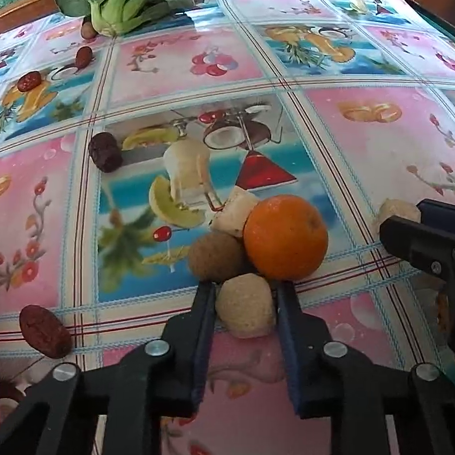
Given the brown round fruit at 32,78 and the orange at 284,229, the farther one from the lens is the brown round fruit.
